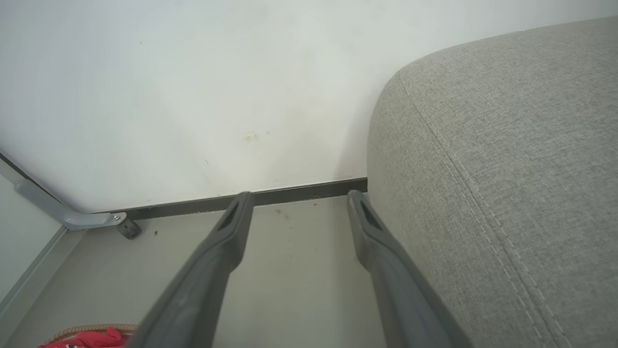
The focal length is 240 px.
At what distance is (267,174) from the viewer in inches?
21.89

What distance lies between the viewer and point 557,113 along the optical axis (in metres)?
0.146

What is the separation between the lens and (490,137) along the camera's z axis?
0.160 metres

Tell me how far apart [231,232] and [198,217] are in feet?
2.067

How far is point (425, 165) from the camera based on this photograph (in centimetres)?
19.1

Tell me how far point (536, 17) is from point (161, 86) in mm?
600

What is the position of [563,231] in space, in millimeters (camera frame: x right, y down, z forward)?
(122, 27, 107)

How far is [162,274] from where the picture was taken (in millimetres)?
540

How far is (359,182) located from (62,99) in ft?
2.103

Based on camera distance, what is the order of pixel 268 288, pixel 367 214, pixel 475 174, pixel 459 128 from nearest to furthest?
pixel 367 214
pixel 475 174
pixel 459 128
pixel 268 288

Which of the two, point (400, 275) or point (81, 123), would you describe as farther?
point (81, 123)

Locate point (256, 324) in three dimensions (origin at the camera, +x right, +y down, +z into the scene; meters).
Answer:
(-0.094, 0.268, 0.418)

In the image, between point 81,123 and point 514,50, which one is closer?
point 514,50

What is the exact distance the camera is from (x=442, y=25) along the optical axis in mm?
330

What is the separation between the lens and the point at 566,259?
0.101m

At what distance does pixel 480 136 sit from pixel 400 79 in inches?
6.04

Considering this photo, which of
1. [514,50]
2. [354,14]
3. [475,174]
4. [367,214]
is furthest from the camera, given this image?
[354,14]

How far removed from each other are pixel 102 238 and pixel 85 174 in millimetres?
213

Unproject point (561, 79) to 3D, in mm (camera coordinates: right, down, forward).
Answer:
(190, -72, 165)

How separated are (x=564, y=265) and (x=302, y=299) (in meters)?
0.399

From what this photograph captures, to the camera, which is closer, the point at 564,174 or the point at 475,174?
the point at 564,174

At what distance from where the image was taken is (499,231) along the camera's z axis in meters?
0.125

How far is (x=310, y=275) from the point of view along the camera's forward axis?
0.457 m
